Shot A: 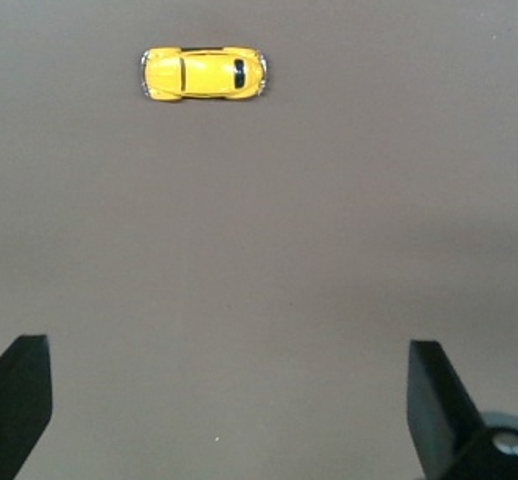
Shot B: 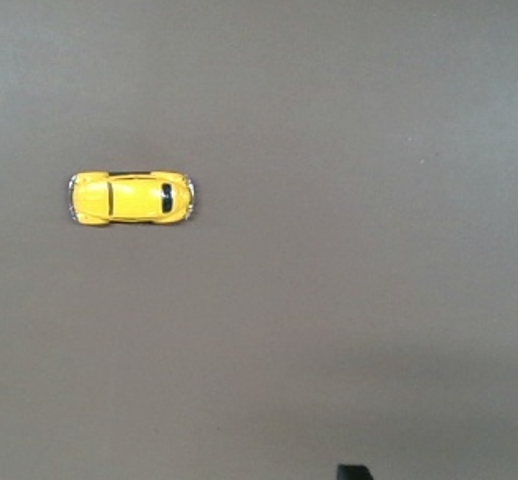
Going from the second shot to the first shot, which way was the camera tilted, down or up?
Down.
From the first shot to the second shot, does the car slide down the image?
Yes.
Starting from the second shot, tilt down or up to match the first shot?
Down.
